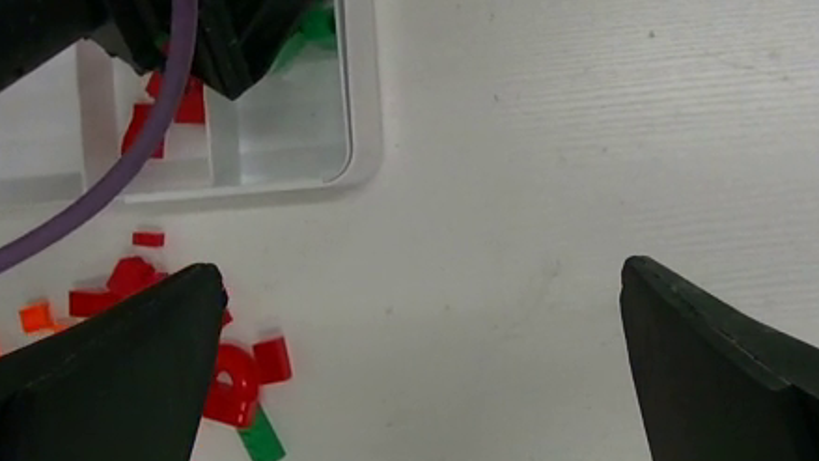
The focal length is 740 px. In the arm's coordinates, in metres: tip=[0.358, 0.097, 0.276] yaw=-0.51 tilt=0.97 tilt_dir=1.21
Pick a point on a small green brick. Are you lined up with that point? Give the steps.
Small green brick: pixel (262, 441)
Where the gripper would land if lowered straight down: (537, 251)
Gap right in the image ~ -0.158 m
Gap up in the image ~ -0.107 m
Image right, in the arm's axes = (cos(yaw), sin(yaw)) = (cos(-0.51), sin(-0.51)) = (0.873, -0.488)
Image up, in the arm's axes = (-sin(yaw), cos(yaw)) = (0.488, 0.873)
Move = gap right * image right + gap up * image up = -0.158 * (0.873, -0.488) + (-0.107) * (0.488, 0.873) = (-0.190, -0.016) m
New position = tip + move = (0.358, 0.097) + (-0.190, -0.016) = (0.168, 0.081) m
Distance to move = sqrt((-0.190)**2 + (-0.016)**2) = 0.191 m
Lined up (within 0.02 m)? 0.191 >= 0.02, so no
